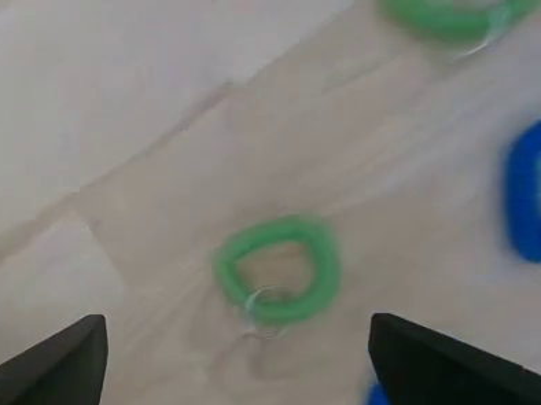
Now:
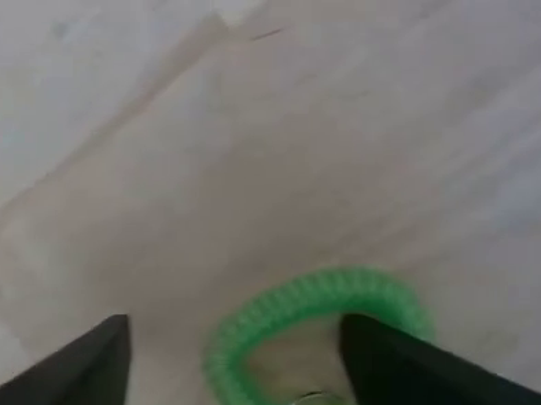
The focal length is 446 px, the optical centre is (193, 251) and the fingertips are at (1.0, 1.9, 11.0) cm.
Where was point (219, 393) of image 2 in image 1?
[220, 284]
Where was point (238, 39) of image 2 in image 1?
[242, 93]
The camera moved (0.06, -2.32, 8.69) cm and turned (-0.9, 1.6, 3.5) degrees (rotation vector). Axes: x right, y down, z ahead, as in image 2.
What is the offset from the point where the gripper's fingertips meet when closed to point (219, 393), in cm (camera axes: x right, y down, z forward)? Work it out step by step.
Match in image 1: (220, 284)
Lens distortion: small
Without the rotation = (220, 284) rotated by (0.9, -1.6, -3.5) degrees = (209, 276)
Shift in y = 276 - 393 = -117 px
Pixels from centre = 276 - 251 = 25 px
Depth = (focal length * move down - pixels from centre * move ahead) / shift = (446 * (-2.32) - 25 * 8.69) / (-117) = (-1034.72 - 217.25) / (-117) = -1251.97 / (-117) = 10.7 cm
Right of the camera = (x - centre x) * depth / focal length = (219 - 193) * 10.7 / 446 = 0.6 cm
Down from the camera = (y - centre y) * depth / focal length = (393 - 251) * 10.7 / 446 = 3.4 cm
Offset = (right, down, depth) - fingertips = (0.6, 3.4, 10.7) - (1.0, 1.9, 11.0) = (-0.4, 1.5, -0.3) cm
Is that point where the fingertips would close? maybe
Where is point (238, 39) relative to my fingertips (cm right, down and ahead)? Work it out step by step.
Match in image 1: (242, 93)
Lens distortion: small
Without the rotation = (242, 93) rotated by (0.9, -1.6, -3.5) degrees = (220, 83)
Shift in y = 83 - 39 = 44 px
Pixels from centre = 83 - 251 = -168 px
Depth = (focal length * move down - pixels from centre * move ahead) / shift = (446 * (-2.32) - (-168) * 8.69) / 44 = (-1034.72 - (-1459.92)) / 44 = 425.2 / 44 = 9.7 cm
Right of the camera = (x - centre x) * depth / focal length = (238 - 193) * 9.7 / 446 = 1.0 cm
Down from the camera = (y - centre y) * depth / focal length = (39 - 251) * 9.7 / 446 = -4.6 cm
Offset = (right, down, depth) - fingertips = (1.0, -4.6, 9.7) - (1.0, 1.9, 11.0) = (0.0, -6.5, -1.3) cm
Is that point where the fingertips would close? no
